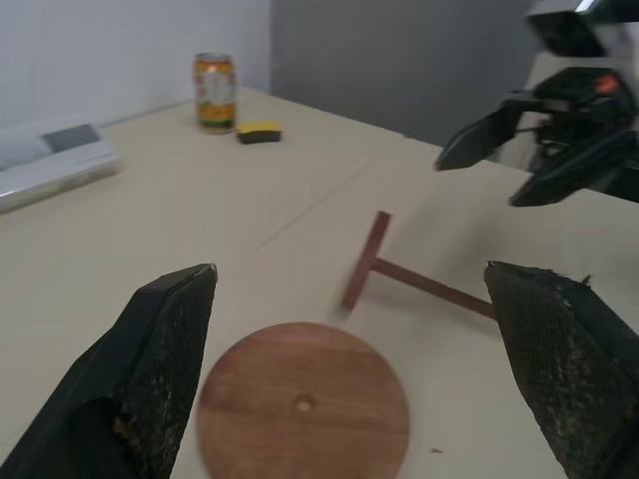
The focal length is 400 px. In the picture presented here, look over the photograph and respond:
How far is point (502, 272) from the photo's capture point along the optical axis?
0.095 meters

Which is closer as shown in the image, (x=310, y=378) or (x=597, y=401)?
(x=597, y=401)

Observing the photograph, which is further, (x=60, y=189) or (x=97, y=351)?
(x=60, y=189)

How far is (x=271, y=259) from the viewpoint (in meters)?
0.385

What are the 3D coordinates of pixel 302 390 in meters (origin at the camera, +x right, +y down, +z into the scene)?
(-0.012, 0.100, 0.262)

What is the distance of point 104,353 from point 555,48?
11.53 inches

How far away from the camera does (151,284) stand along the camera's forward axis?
7.9cm

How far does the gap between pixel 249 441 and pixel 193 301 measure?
18.3 centimetres

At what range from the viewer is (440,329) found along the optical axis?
1.067 feet

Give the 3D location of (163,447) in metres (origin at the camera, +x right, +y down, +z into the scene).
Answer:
(-0.027, 0.036, 0.067)

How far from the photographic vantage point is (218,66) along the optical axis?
1.863 feet

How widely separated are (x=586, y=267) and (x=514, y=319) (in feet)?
1.311

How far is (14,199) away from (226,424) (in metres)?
0.373

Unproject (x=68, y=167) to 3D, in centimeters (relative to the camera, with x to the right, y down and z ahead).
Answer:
(-29.1, -8.6, 45.1)

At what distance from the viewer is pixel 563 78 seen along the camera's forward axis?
9.90 inches

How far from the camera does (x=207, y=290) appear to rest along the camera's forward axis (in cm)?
9.6

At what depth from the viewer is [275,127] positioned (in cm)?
61.5

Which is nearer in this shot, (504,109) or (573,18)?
(573,18)

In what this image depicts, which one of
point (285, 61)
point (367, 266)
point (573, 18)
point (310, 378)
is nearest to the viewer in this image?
point (573, 18)

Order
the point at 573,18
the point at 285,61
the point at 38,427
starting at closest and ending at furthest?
1. the point at 38,427
2. the point at 573,18
3. the point at 285,61

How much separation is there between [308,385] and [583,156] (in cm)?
21.1

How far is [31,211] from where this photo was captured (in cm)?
43.0

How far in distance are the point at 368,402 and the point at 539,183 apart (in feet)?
0.552
